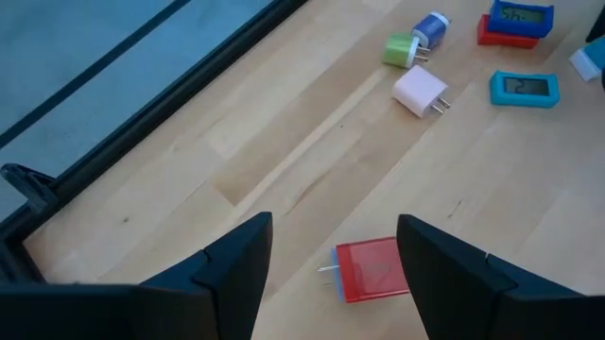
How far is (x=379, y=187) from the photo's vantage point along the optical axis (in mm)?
321

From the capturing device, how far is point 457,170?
1.053ft

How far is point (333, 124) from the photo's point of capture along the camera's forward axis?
13.87 inches

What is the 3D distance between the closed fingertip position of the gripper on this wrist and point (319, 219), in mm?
207

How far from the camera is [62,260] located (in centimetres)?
32.2

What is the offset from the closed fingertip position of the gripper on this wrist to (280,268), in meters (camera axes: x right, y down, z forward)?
(-0.035, 0.075, 0.191)

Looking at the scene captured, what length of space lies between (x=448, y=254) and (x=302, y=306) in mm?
242

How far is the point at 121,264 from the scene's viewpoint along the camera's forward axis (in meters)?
0.315

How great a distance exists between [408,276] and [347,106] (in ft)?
0.940

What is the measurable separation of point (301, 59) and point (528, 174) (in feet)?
0.946

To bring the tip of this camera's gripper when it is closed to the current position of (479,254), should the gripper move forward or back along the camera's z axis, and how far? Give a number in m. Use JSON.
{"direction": "back", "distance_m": 0.036}

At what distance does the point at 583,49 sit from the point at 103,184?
1.862 ft

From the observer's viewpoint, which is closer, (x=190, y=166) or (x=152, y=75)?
(x=190, y=166)

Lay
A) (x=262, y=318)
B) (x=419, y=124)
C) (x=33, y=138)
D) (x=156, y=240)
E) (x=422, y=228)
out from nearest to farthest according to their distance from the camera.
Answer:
1. (x=422, y=228)
2. (x=262, y=318)
3. (x=156, y=240)
4. (x=419, y=124)
5. (x=33, y=138)

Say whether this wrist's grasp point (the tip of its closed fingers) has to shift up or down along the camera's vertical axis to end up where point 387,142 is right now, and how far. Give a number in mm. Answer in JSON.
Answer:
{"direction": "up", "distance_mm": 53}

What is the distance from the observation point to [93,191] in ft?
1.140

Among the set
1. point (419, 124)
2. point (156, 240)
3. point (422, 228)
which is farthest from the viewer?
point (419, 124)

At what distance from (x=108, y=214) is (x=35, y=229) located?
0.082 m

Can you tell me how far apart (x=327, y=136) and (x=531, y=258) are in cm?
23.3

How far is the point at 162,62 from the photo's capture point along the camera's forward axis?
151.3cm

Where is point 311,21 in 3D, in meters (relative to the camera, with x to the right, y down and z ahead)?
(0.008, -0.205, 0.410)

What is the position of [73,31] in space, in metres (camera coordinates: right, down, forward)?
(-1.266, -0.773, 1.652)

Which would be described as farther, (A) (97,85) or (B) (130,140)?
(A) (97,85)

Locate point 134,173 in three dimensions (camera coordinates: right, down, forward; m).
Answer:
(-0.197, 0.000, 0.351)

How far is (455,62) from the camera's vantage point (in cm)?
36.8

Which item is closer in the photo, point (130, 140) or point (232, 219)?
point (232, 219)

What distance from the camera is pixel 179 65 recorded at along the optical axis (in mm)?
1495
